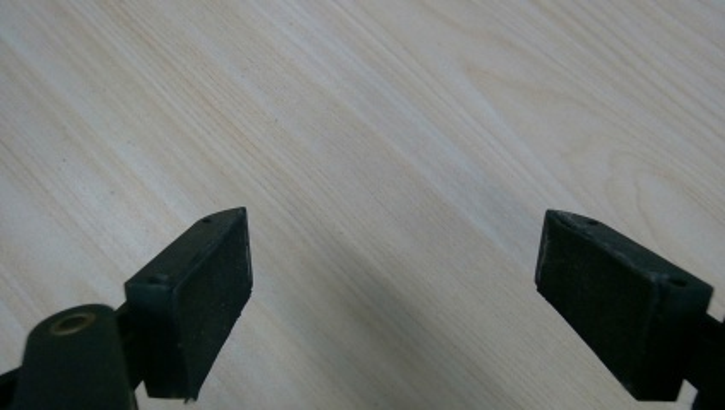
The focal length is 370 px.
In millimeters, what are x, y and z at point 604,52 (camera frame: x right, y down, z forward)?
(114, -72, 173)

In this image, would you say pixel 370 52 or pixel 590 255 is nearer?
pixel 590 255

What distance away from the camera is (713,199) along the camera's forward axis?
0.529ft

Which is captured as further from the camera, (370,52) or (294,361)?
(370,52)

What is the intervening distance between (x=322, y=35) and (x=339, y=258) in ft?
0.326

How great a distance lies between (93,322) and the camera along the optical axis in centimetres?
6.0

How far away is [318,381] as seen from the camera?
5.32 inches

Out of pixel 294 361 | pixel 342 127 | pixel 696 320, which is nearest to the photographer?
pixel 696 320

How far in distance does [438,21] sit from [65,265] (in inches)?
7.25

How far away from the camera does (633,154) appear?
16.3 centimetres

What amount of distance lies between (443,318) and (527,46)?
0.128 meters

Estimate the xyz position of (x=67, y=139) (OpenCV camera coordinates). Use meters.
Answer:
(-0.118, -0.026, 0.148)

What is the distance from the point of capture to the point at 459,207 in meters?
0.152

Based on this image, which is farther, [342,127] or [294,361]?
[342,127]

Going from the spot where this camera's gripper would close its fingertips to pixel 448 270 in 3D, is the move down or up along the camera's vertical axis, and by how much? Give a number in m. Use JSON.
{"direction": "down", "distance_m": 0.020}

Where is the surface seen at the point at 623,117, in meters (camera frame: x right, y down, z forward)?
(0.118, -0.040, 0.166)

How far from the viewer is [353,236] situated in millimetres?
147

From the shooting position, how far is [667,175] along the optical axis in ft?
0.531

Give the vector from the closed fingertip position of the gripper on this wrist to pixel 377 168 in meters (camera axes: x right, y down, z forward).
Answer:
(-0.003, -0.022, 0.041)

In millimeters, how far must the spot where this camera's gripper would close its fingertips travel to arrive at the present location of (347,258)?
39

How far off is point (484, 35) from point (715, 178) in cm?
12.0

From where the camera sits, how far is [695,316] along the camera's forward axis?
64mm

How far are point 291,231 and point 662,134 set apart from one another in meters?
0.170

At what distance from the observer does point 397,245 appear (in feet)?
0.484

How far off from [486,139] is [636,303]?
0.337 ft

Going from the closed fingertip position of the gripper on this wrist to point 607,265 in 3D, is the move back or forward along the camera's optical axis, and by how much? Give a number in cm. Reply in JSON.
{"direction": "back", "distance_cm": 3.8}

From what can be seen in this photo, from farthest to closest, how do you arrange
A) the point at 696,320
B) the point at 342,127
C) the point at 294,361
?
the point at 342,127 > the point at 294,361 > the point at 696,320
